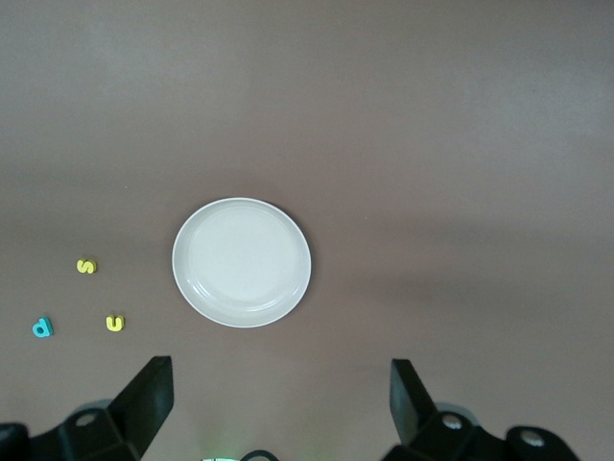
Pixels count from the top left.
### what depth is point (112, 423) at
About 10.3 cm.

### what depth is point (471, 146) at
About 50.9 cm.

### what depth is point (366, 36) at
About 47.2 cm.

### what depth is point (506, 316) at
About 58.0 cm.

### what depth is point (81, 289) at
About 57.2 cm.

